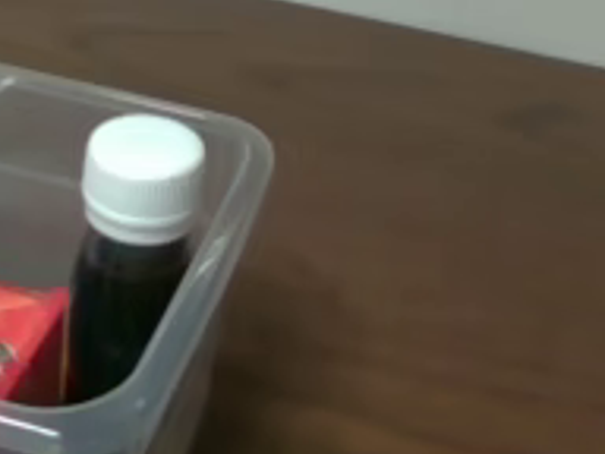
What's the depth to pixel 499,323? -> roughly 0.400 m
I want to know how far pixel 455,108 is from the camera. -> roughly 0.543 m
What depth does the camera see pixel 209,74 at? -> roughly 0.545 m
How far is pixel 4,379 from me, looking through this camera? -> roughly 0.293 m
